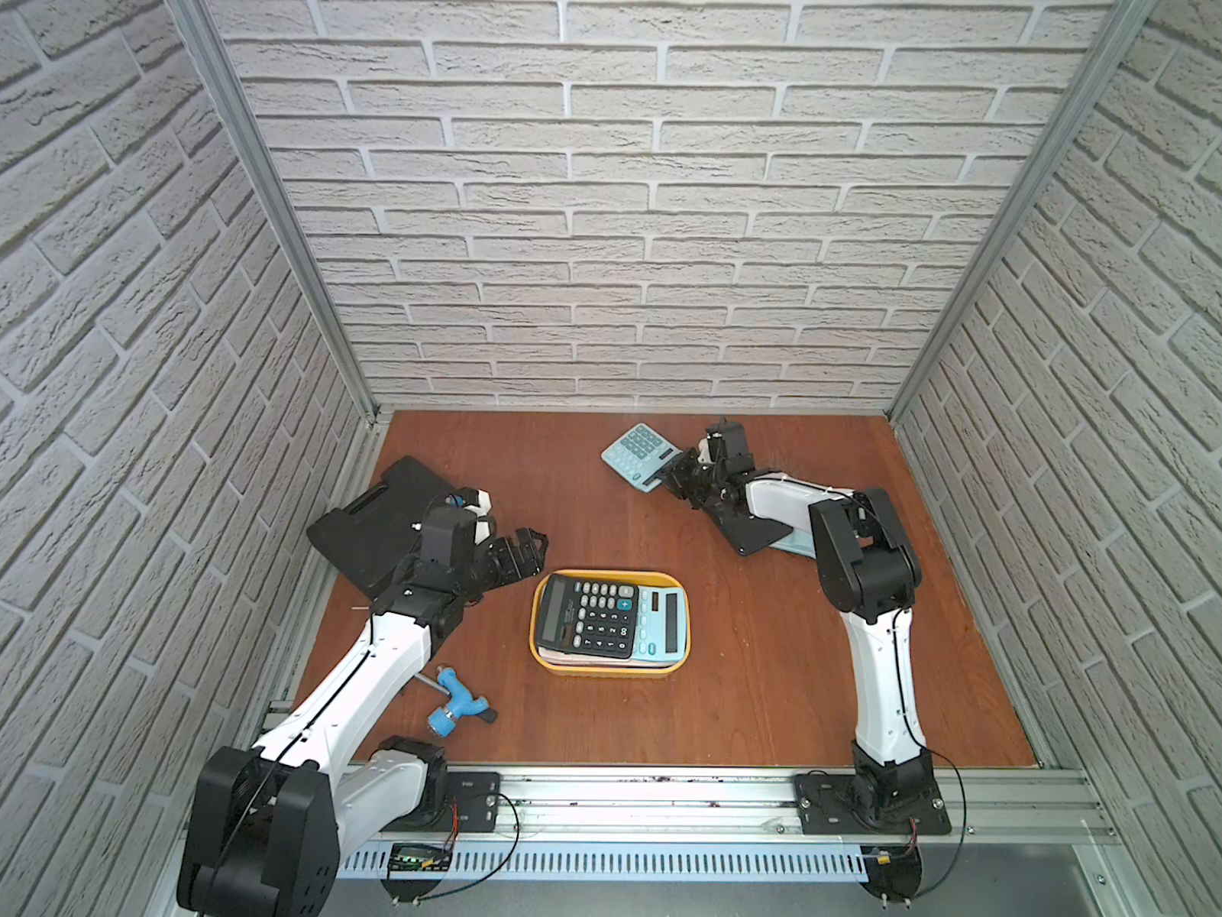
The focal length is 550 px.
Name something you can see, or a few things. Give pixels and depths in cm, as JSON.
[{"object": "large black case", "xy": [364, 536], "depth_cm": 96.5}]
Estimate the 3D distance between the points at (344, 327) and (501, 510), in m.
0.482
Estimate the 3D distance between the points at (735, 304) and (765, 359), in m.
0.162
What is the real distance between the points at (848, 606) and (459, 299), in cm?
85.1
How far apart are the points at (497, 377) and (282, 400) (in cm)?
41.8
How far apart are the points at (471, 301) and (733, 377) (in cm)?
56.9
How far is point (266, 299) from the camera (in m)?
0.896
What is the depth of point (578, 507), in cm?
107.4
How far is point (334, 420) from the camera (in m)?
1.128
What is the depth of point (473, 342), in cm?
113.5
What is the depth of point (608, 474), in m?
1.112
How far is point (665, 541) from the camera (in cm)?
102.1
